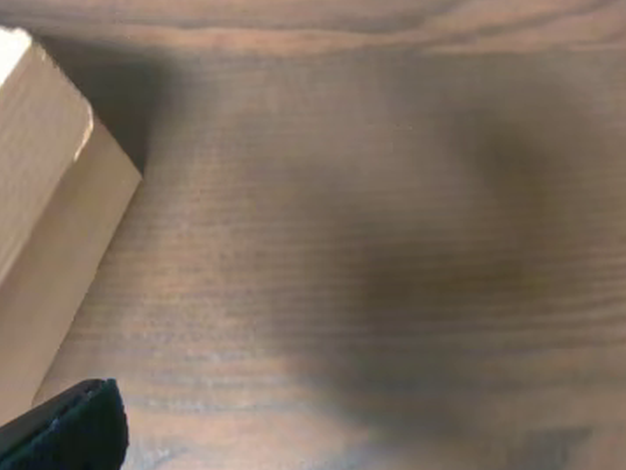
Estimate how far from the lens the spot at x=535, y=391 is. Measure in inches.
8.8
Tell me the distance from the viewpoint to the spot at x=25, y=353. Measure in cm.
21.6
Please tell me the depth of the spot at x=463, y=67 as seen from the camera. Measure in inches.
10.9
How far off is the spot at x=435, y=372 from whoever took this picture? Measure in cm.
22.8
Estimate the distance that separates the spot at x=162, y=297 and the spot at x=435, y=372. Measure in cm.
11.8
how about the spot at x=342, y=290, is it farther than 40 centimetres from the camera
Nope
